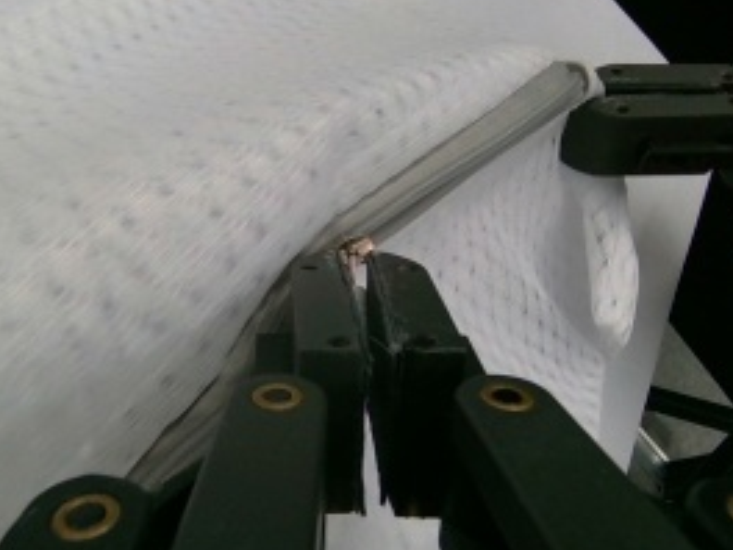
Give the depth of point (706,140) relative to the camera. (Unit: mm) Tell me briefly.
Estimated at 174 millimeters.

whether the zipper tape at (462,156) is farther from the viewer than point (242,270)
(yes/no)
Answer N/A if you can't see it.
Yes.

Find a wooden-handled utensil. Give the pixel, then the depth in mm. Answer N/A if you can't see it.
N/A

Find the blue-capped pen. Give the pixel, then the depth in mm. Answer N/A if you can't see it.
N/A

Compute the depth of point (653,287) in camera coordinates. (Unit: mm) Answer in a sentence.
The camera is 250 millimeters from point (653,287).

